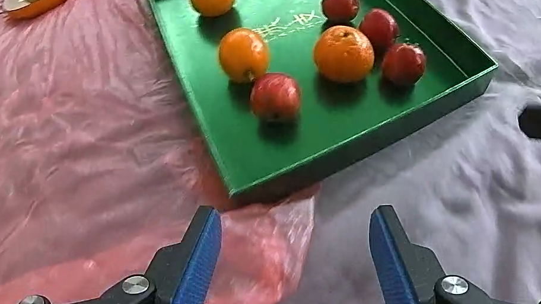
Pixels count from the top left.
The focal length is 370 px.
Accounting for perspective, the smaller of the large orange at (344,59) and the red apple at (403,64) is the red apple.
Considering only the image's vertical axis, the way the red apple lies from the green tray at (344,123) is up.
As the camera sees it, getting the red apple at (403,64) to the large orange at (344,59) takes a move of 0.046 m to the left, 0.002 m up and 0.005 m back.
